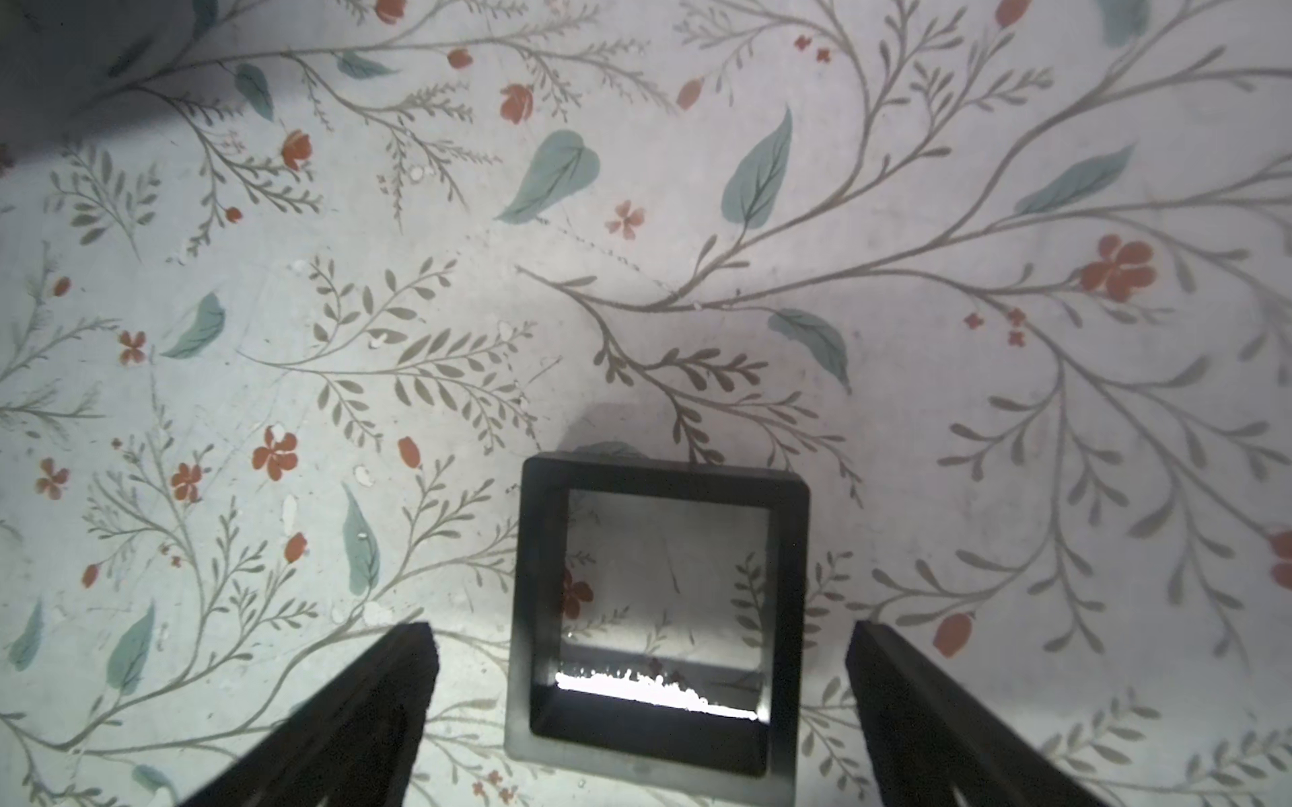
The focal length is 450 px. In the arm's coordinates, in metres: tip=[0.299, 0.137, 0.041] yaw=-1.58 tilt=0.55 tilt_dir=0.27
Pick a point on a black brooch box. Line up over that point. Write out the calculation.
Black brooch box: pixel (659, 614)
Going straight down, the gripper lands at: (663, 593)
Error right in the image ≈ -0.001 m
Error up in the image ≈ -0.006 m
Image right, in the arm's axes = (cos(yaw), sin(yaw)) = (cos(-1.58), sin(-1.58)) = (-0.009, -1.000)
Image up, in the arm's axes = (-sin(yaw), cos(yaw)) = (1.000, -0.009)
Move = error right · image right + error up · image up = -0.001 · (-0.009, -1.000) + (-0.006) · (1.000, -0.009) = (-0.006, 0.001) m
New position = tip + move = (0.299, 0.137) + (-0.006, 0.001) = (0.293, 0.138) m
Length of the move = √((-0.006)² + 0.001²) = 0.006 m
Lined up to begin with (within 0.02 m)? 0.006 < 0.02, so yes
